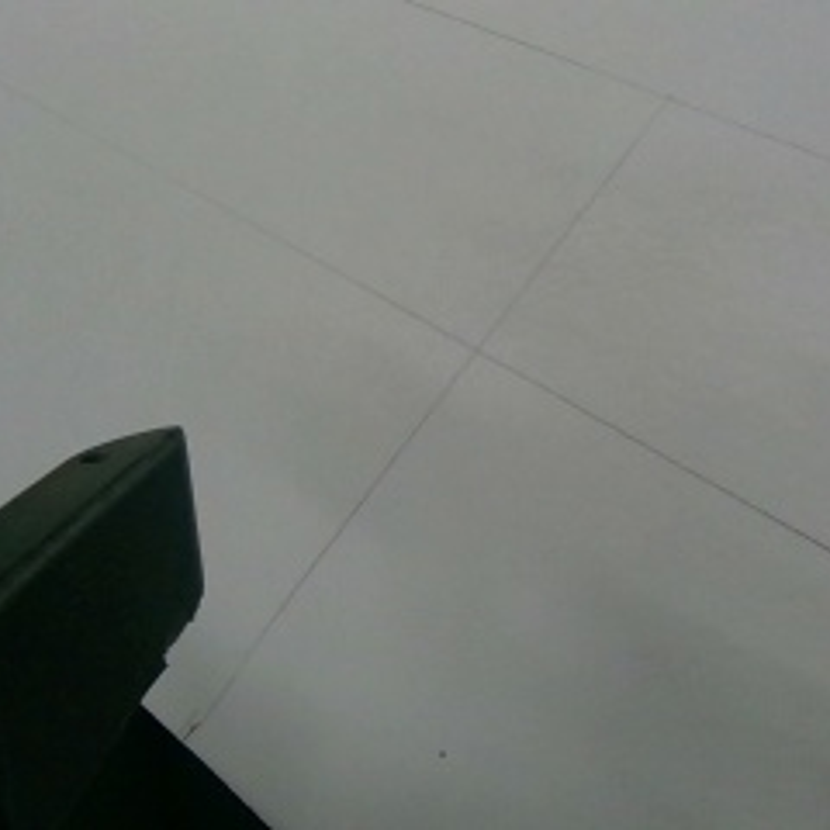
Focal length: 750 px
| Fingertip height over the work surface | 58 mm |
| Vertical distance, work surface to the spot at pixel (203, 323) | 0 mm |
